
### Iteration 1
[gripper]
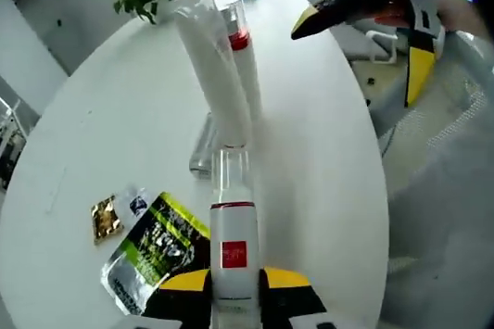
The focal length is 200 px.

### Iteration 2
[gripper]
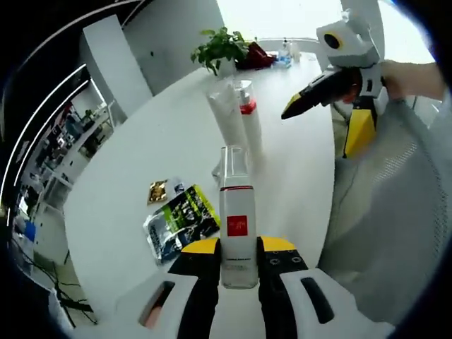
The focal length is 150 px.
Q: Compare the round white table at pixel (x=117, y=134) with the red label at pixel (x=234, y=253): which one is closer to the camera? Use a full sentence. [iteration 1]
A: Of the round white table at pixel (x=117, y=134) and the red label at pixel (x=234, y=253), the shallower in depth is the red label.
